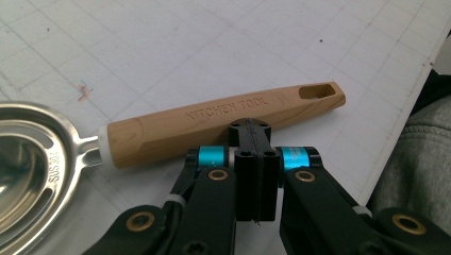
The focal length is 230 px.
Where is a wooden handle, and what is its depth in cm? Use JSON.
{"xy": [223, 123], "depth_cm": 9.3}
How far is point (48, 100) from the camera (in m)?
0.12
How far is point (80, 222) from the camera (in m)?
0.10
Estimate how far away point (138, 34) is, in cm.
14.4
